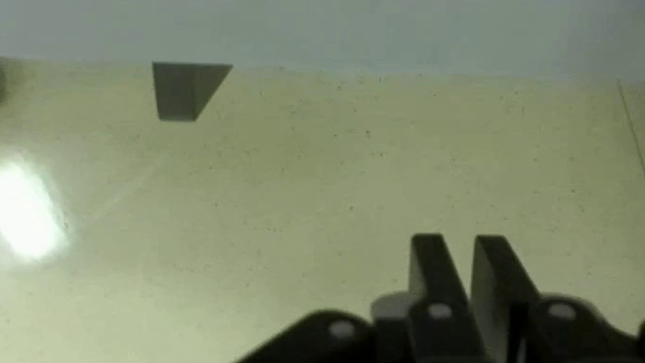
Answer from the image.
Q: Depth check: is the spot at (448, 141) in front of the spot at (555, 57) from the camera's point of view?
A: No
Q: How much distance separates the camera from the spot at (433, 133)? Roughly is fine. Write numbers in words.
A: One thousand fourteen millimetres
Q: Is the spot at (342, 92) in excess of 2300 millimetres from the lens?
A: No
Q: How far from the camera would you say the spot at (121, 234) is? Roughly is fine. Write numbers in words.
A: One thousand one hundred twenty-one millimetres
